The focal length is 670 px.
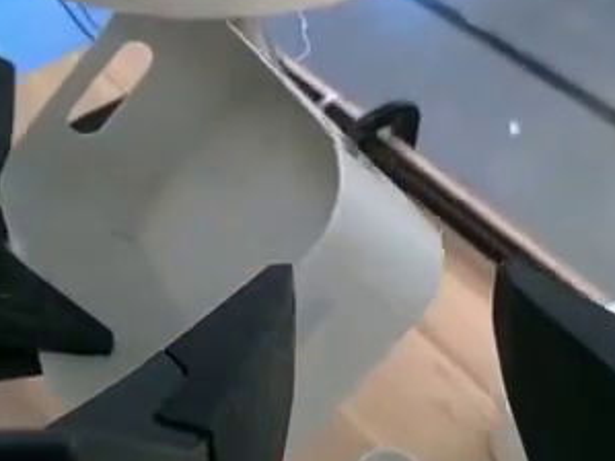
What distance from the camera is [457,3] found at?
8.555 feet

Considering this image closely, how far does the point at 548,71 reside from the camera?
2337mm

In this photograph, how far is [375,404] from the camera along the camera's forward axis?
0.504 m

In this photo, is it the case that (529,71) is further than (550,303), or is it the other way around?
(529,71)

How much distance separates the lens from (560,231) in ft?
6.116

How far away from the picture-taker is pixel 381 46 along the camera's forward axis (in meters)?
2.405

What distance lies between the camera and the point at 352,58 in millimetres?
2354

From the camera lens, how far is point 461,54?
2.381 metres

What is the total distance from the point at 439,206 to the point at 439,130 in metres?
1.562

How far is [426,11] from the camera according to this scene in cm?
256.9

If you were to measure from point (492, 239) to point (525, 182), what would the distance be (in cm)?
149.3

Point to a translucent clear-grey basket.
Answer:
[206, 219]

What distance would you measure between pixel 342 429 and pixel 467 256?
0.195 meters

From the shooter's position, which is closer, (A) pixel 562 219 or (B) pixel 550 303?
(B) pixel 550 303

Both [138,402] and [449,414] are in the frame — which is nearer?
[138,402]

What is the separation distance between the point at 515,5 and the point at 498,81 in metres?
0.528

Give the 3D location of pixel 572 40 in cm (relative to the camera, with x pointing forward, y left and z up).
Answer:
(247.4, -102.2, 73.2)

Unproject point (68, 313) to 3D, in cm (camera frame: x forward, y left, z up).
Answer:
(27.6, 9.6, -3.3)
